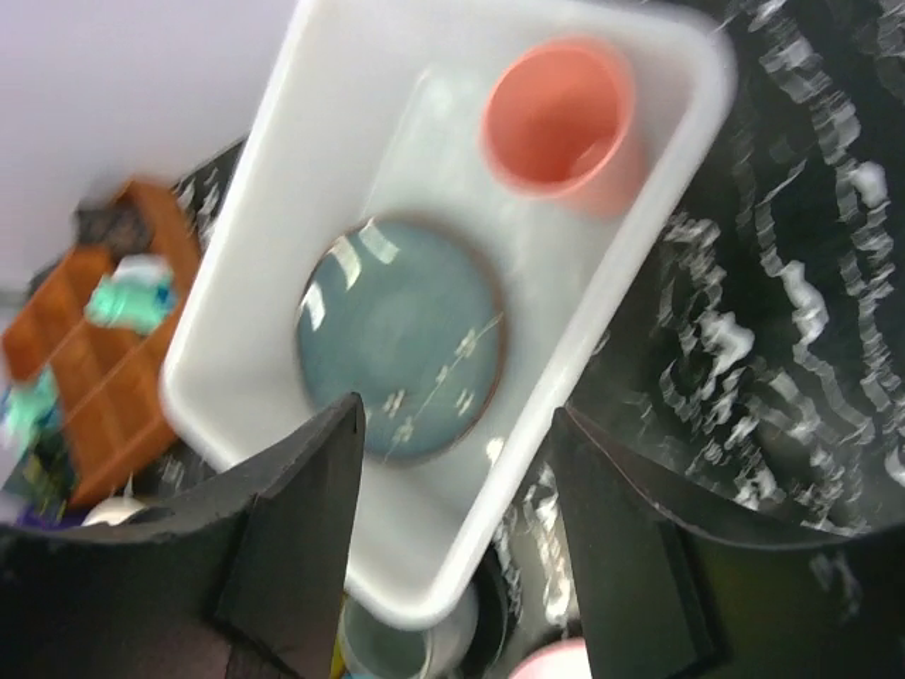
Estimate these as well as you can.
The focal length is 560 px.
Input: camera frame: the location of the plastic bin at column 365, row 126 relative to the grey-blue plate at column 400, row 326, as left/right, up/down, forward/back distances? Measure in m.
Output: Left: 0.032 m, up: 0.177 m, forward: 0.000 m.
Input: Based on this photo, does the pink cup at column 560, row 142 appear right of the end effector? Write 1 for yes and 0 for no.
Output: 1
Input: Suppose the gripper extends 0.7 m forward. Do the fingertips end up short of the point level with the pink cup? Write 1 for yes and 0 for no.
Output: 0
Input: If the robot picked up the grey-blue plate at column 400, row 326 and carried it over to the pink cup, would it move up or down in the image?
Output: Up.
